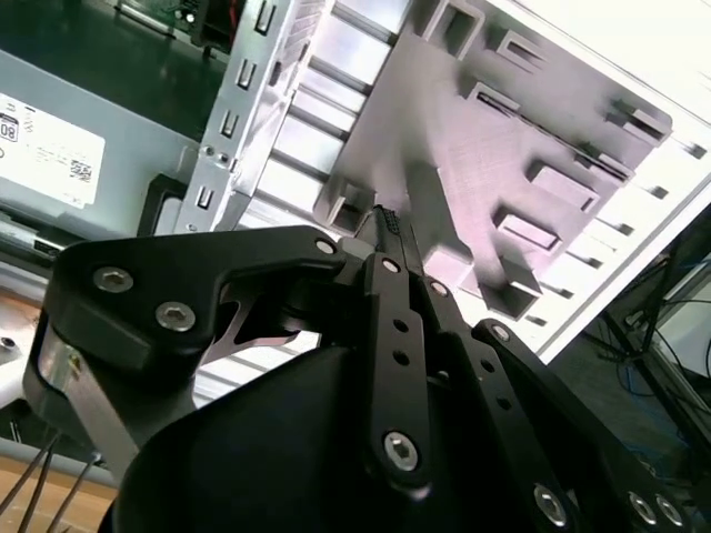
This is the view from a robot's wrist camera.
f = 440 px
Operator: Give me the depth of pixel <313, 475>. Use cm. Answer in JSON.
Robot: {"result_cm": 6.2}
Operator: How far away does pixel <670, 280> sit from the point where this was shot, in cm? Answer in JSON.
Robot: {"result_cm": 115.4}
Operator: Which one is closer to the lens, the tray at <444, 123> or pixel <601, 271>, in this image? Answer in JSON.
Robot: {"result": "tray at <444, 123>"}
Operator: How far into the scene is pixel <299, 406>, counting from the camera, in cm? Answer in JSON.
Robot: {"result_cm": 7.2}
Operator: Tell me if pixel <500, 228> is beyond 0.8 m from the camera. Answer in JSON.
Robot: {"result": false}
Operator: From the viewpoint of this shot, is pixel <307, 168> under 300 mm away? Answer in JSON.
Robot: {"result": false}
